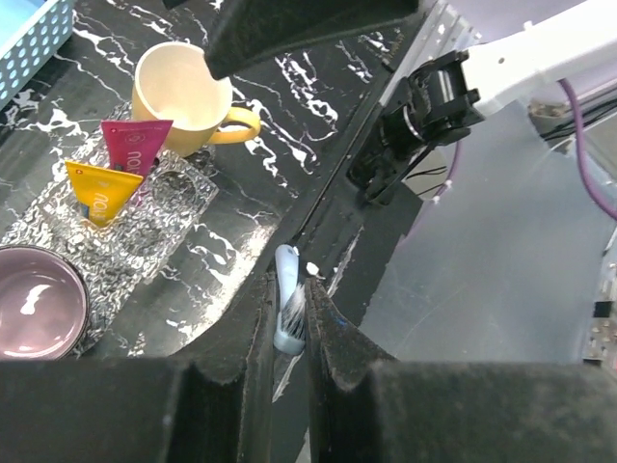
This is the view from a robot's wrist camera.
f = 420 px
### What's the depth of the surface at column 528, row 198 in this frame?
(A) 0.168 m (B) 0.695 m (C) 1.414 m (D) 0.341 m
B

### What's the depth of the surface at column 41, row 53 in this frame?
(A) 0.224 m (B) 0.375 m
B

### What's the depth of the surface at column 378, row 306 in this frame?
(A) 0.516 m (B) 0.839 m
A

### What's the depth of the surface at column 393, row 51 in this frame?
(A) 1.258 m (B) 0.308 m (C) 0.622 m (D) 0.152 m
C

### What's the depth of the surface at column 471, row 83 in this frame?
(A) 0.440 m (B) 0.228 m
A

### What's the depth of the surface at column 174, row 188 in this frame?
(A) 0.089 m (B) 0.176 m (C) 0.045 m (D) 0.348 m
D

